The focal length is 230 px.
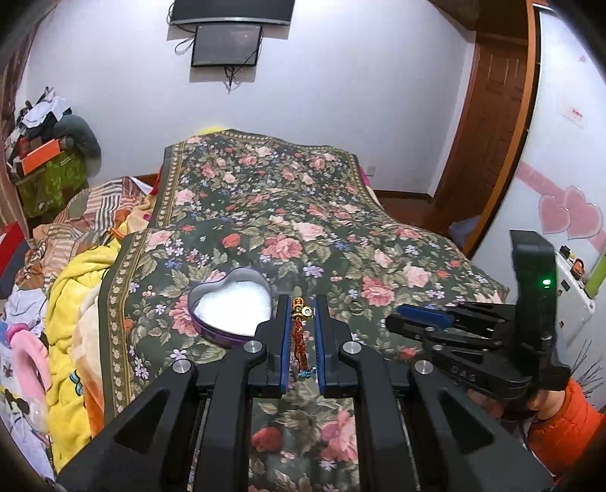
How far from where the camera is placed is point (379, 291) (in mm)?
332

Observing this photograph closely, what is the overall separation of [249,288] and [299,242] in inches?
4.86

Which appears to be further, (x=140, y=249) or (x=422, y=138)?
(x=422, y=138)

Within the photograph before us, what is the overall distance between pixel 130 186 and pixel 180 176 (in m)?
0.445

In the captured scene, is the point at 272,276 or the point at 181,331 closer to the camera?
the point at 181,331

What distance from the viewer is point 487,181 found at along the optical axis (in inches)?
57.12

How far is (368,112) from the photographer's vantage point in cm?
150.7

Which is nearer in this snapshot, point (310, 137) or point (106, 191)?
point (106, 191)

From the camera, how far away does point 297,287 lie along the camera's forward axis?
1.009 ft

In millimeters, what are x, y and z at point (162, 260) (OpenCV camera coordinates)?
(-206, 24, 294)

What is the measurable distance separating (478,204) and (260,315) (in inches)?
82.73

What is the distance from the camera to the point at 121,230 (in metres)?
0.477

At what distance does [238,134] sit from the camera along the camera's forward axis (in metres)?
0.795

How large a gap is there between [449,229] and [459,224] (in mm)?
104

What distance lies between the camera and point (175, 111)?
3.671 feet

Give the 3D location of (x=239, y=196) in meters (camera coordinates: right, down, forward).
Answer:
(-0.178, -0.128, 0.612)

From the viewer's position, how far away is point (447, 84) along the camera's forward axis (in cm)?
144.0
